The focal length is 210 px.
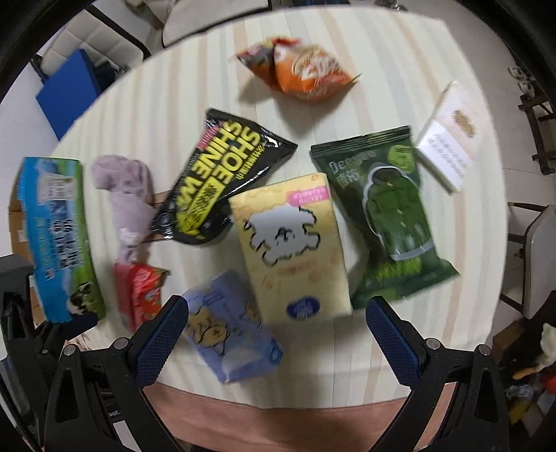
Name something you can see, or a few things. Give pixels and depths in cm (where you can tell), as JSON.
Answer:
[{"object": "white box", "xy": [448, 139], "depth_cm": 12.9}, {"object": "orange snack bag", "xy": [306, 70]}, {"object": "pale blue tissue pack", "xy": [229, 334], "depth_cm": 17.4}, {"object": "yellow tissue pack", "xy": [295, 243]}, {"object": "green pouch", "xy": [386, 216]}]

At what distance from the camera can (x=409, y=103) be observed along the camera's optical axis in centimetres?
13.4

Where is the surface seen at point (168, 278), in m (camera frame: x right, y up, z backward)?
(-0.116, -0.046, -0.204)

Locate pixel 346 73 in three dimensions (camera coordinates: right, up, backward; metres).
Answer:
(0.061, 0.141, -0.139)

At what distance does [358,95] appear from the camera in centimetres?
14.2

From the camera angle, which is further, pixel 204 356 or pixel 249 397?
pixel 249 397

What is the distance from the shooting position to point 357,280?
16.9 cm

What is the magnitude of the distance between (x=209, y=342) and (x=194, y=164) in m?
0.16

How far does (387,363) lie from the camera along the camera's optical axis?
0.17 meters

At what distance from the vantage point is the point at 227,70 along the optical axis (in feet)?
0.52

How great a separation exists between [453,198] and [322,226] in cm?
13.0

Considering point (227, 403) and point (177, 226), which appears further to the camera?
point (227, 403)

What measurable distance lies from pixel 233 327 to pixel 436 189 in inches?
8.45

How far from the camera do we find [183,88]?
0.17 m

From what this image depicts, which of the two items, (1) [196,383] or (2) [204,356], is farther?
(1) [196,383]

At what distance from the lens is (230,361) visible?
176mm

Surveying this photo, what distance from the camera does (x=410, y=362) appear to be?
0.06m

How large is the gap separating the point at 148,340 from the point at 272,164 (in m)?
0.15
